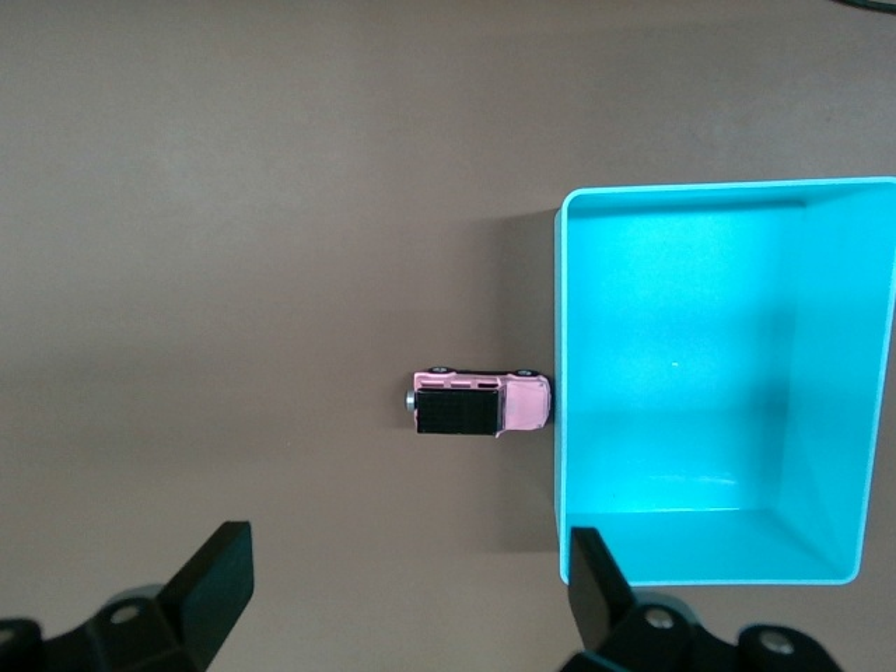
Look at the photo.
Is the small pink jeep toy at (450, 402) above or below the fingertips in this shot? above
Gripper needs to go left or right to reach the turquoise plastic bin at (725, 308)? right
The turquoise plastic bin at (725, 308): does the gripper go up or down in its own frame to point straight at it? up
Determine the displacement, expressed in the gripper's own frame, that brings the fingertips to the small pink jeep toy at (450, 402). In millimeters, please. 13 to the right, 32 down, 306 forward
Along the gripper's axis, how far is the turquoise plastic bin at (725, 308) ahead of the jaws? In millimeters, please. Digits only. 335
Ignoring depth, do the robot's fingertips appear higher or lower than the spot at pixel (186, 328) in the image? lower
